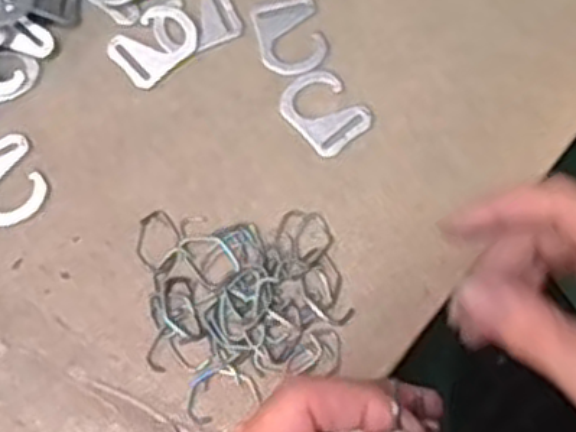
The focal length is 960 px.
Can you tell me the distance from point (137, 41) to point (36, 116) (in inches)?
2.54

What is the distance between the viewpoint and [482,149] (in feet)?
1.583

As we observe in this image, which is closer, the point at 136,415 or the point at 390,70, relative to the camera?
the point at 136,415

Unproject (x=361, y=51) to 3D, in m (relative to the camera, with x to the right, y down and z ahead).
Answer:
(0.038, -0.086, 0.498)

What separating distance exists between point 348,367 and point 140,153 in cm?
14.7

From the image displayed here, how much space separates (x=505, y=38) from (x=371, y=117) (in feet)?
0.276

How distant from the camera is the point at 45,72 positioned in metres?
0.497

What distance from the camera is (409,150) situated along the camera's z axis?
0.486 meters

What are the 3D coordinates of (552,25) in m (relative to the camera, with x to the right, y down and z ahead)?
(0.140, -0.101, 0.504)

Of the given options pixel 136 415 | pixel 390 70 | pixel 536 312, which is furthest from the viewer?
pixel 390 70

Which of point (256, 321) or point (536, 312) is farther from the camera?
point (256, 321)

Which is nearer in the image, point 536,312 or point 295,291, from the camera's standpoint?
point 536,312

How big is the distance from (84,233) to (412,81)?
0.182m

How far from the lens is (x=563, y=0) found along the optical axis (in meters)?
0.508

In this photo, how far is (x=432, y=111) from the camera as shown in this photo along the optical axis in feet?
1.608

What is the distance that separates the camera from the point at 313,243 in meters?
0.472

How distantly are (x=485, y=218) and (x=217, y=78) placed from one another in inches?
8.19

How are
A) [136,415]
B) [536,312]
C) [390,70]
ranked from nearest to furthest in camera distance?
[536,312], [136,415], [390,70]

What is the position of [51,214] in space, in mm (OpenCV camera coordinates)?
(-116, -1, 477)

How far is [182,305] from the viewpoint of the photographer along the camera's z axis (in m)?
0.461

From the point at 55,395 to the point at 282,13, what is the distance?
8.74 inches

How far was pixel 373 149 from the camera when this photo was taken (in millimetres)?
486

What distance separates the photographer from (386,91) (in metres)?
0.493
